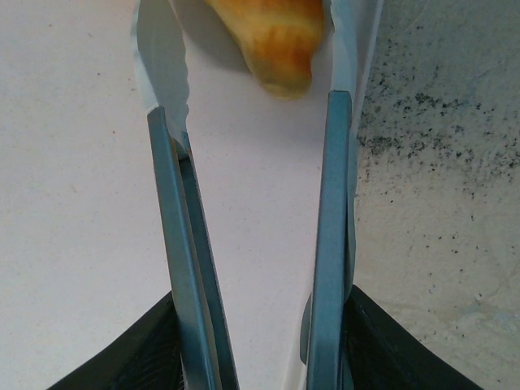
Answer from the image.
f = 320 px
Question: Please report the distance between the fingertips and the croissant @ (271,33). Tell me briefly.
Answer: Measured from the fingertips, the croissant @ (271,33) is 11.6 cm away.

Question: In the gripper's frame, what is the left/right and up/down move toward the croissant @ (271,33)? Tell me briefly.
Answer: It's 0.3 cm to the right and 7.1 cm up.

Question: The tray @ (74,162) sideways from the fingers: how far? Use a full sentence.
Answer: Compared with the fingertips, the tray @ (74,162) sits off to the side by 10.7 cm to the left.

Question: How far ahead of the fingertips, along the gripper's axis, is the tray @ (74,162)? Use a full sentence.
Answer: The tray @ (74,162) lies ahead of the gripper tips, along the gripper axis, by 9.4 cm.

